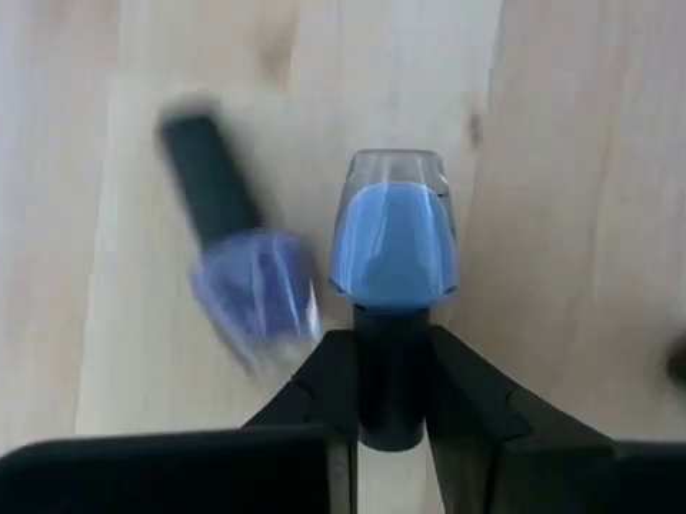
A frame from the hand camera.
**Estimate how far from the lens the spot at (306,120) is.**
10.5 centimeters.

**I want the one farther from the camera, the light blue bottle @ (392,244) or the purple bottle @ (252,279).**
The purple bottle.

**At what distance from the camera does the spot at (280,234) appear?**
10.6 centimeters.

